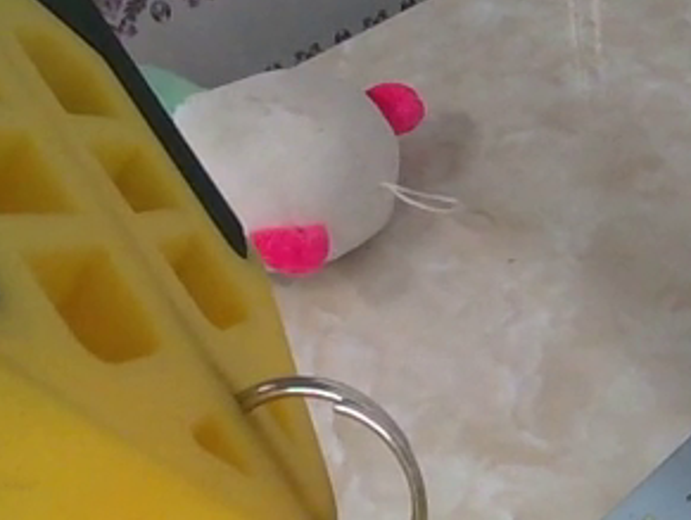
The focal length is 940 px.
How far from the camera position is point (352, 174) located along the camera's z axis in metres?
0.453

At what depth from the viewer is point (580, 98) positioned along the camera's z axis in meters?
0.544

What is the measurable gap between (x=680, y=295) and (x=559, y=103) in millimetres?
169

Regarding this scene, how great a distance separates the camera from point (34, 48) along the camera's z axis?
0.093 m

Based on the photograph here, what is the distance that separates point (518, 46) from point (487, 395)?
0.279 m

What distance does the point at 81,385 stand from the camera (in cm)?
6.5

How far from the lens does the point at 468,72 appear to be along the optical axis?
0.591 m

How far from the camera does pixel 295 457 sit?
8.3cm

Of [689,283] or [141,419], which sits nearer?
[141,419]

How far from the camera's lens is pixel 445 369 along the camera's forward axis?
0.426m

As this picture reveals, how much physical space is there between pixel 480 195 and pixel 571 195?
0.160ft

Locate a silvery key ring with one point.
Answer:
(371, 459)

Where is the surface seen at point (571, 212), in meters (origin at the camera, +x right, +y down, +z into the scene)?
(0.117, -0.025, 0.478)

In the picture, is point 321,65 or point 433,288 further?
point 321,65

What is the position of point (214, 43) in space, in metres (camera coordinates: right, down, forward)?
(-0.090, -0.151, 0.683)

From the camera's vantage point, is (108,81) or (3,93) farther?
(108,81)

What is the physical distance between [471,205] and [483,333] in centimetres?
9.1

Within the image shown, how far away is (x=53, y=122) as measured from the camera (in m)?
0.085
